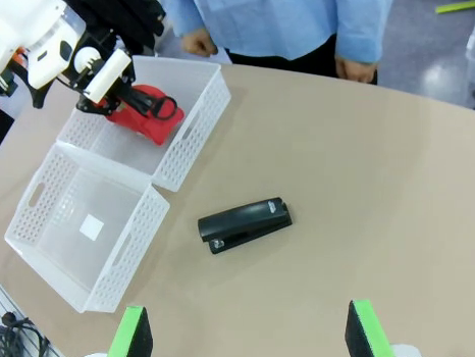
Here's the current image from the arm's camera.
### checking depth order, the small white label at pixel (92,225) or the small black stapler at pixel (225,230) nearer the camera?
small black stapler

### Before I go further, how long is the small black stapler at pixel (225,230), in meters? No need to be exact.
0.11

